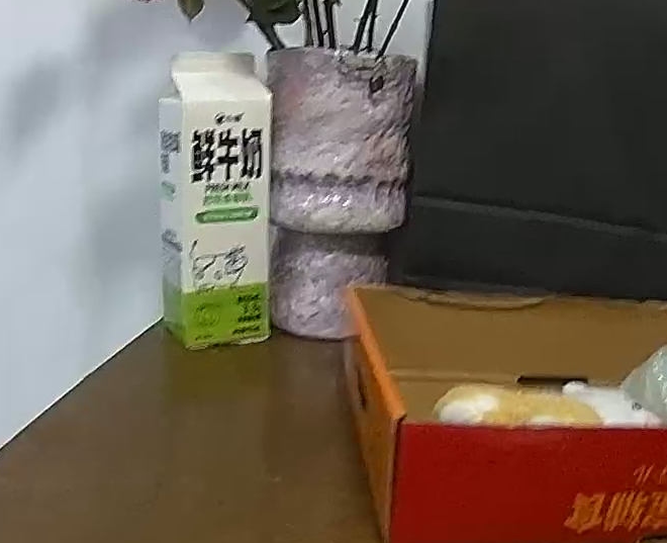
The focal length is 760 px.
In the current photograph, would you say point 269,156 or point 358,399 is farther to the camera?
point 269,156

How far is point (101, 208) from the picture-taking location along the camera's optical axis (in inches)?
30.63

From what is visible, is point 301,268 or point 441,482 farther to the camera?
point 301,268

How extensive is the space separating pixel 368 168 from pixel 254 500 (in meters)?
0.301

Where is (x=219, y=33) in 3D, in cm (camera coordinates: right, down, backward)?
(-11.2, -23.6, -71.4)

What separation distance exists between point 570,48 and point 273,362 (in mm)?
339

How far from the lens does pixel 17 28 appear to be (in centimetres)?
75.2

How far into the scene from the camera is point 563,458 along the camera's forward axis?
1.064ft

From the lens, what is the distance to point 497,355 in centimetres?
55.3

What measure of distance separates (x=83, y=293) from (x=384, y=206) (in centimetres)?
38.0

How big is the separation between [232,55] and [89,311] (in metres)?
0.355

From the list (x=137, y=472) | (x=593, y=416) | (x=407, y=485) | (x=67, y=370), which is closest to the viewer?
(x=407, y=485)

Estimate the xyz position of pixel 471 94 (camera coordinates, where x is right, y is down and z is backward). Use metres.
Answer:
(0.106, -0.141, -0.577)

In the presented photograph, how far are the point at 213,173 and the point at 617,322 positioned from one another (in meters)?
0.330

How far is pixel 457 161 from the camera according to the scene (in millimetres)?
588

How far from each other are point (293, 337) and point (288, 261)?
6.4 cm

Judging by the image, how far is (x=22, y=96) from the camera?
768 millimetres

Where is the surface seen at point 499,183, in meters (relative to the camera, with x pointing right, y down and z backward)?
(0.130, -0.071, -0.586)

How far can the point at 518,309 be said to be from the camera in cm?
54.5

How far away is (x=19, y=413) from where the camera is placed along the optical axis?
2.819 feet

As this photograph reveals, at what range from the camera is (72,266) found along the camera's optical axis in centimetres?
80.0

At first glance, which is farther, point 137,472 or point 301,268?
point 301,268

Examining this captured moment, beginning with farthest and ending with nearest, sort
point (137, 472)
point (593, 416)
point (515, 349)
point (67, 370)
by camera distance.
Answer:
point (67, 370), point (515, 349), point (137, 472), point (593, 416)
